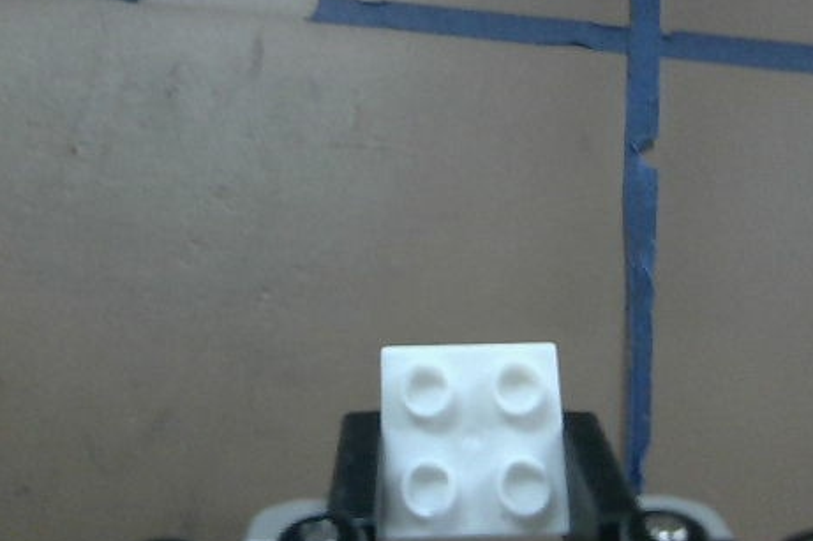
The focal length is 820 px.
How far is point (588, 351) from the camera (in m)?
0.22
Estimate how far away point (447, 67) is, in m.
0.26
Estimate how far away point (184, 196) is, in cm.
24.3
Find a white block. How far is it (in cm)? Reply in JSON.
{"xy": [473, 467], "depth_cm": 14.4}
